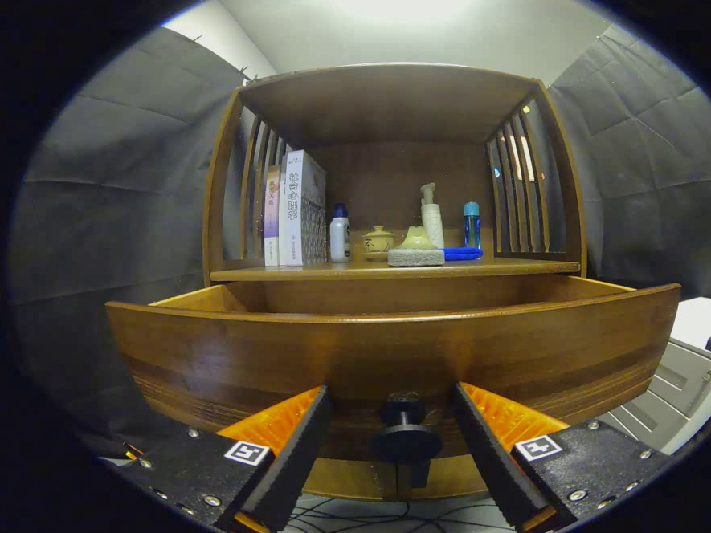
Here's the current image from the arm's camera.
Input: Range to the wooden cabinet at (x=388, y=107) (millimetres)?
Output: 448 millimetres
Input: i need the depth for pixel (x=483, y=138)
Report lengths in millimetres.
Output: 552 millimetres
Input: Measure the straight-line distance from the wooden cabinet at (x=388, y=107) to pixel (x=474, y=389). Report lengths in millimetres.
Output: 565 millimetres
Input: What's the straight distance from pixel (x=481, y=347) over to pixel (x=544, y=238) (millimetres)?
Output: 353 millimetres
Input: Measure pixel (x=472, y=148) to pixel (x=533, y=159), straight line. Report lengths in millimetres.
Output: 295 millimetres
